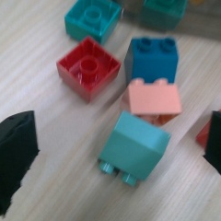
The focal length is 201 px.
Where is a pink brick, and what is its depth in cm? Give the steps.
Pixel: (154, 98)
Edge pixels: (128, 86), (180, 111)
Apparent span = √((180 - 128)² + (111 - 86)²) = 58 px
Physical span ≈ 3.5 cm
Distance from the camera = focal length · physical span / apparent span = 201 · 3.5 / 58 = 12.1 cm
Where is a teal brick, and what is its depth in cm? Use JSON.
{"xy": [92, 18], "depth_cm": 15.8}
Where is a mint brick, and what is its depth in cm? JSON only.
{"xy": [134, 146], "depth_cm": 11.5}
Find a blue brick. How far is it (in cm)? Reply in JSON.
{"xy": [151, 59], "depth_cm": 13.6}
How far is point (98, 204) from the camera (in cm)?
13.0
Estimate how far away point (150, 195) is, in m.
0.134
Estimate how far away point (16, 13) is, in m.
0.171
